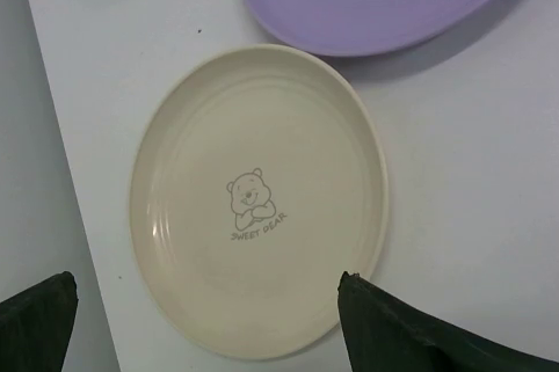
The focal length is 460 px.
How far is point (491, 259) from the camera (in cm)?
22.0
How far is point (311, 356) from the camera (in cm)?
27.8
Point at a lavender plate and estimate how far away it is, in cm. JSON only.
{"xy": [328, 1], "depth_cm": 26.8}
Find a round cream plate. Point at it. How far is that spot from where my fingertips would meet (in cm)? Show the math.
Where the fingertips would meet: at (205, 284), depth ≈ 14.9 cm
Round cream plate: at (259, 183), depth ≈ 29.8 cm
Ahead = object depth - fingertip depth = 29.8 - 14.9 = 14.9 cm
Right of the fingertips ≈ 2.9 cm
Down from the fingertips ≈ -4.7 cm
Total distance = √(ahead² + right² + down²) = √(14.9² + 2.9² + (-4.7)²) = 15.9 cm
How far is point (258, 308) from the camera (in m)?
0.30
